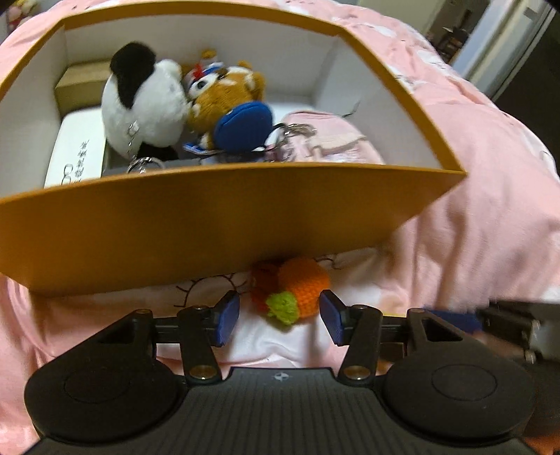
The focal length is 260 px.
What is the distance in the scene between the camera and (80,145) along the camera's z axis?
152mm

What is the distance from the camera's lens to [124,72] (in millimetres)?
125

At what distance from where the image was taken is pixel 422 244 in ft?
0.71

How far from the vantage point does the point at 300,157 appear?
0.600ft

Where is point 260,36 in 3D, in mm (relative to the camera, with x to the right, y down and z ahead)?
(-20, -202, 212)

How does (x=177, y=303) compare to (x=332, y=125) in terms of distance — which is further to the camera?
(x=332, y=125)

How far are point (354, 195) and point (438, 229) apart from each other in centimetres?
13.3

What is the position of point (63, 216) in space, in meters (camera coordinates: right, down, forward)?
(-0.078, -0.006, 0.069)

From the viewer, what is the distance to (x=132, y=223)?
8.9 centimetres

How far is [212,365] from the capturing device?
0.06 metres

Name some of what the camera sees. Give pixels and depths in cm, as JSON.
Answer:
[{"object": "crocheted orange toy", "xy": [301, 290], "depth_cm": 16.2}, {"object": "blue cap", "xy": [244, 128], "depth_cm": 17.7}, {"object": "white carton", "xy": [77, 147], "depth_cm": 15.0}, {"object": "orange box", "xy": [210, 223], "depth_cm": 10.9}, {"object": "black-and-white plush", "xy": [144, 102], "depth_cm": 14.0}]

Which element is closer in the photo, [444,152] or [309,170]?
[309,170]

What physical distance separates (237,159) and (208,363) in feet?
0.53

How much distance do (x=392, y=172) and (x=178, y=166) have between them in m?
0.13

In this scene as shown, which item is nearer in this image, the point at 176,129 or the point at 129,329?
the point at 129,329

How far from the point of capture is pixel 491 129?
19.3 centimetres

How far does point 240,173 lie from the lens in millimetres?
85

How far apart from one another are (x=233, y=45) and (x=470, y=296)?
0.32 metres
